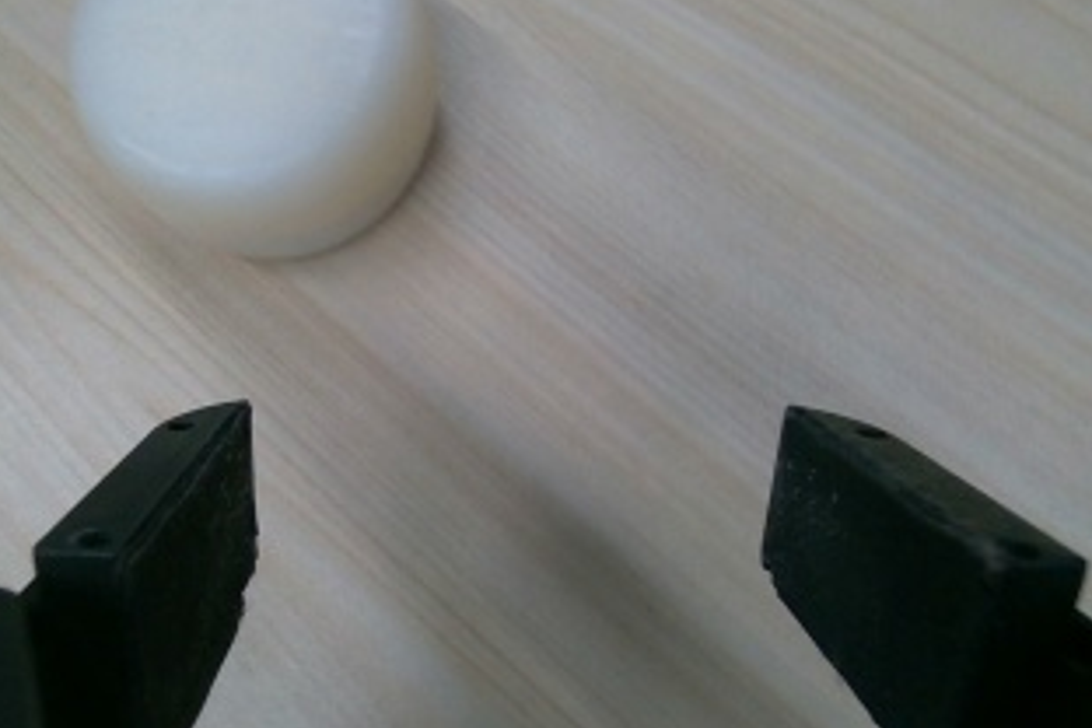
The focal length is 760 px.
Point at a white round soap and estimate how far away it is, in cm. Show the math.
Pixel: (253, 75)
Edge pixels: (82, 115), (432, 115)
Size in pixels = 432 − 82 = 350 px
Physical size ≈ 6.0 cm
Distance from the camera = focal length × physical size / size in pixels = 760 × 6.0 / 350 = 13.0 cm
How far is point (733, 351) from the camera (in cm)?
14.5
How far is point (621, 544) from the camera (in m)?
0.141
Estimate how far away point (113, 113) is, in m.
0.128
